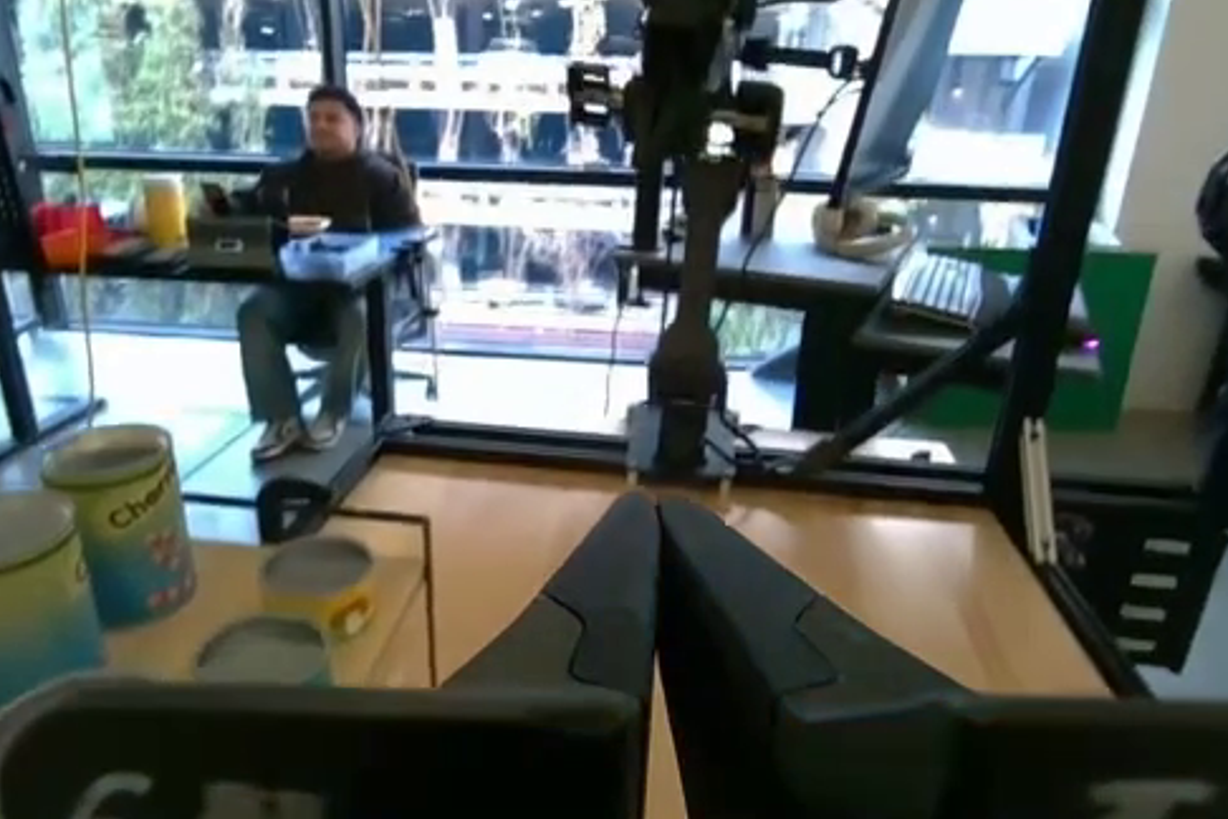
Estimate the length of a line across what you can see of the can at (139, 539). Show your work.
Actual size ≈ 11.6 cm
Endpoints: (93, 428), (169, 610)
Size in the image = √((169 − 93)² + (610 − 428)²) = 197 px
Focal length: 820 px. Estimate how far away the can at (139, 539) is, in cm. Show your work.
Depth = focal length × actual size ÷ size in the image = 820 × 11.6 ÷ 197 = 48.3 cm
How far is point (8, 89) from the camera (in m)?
2.228
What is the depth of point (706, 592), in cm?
7.6
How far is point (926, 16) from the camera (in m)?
1.539
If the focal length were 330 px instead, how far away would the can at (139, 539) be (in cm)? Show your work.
Depth = focal length × actual size ÷ size in the image = 330 × 11.6 ÷ 197 = 19.4 cm
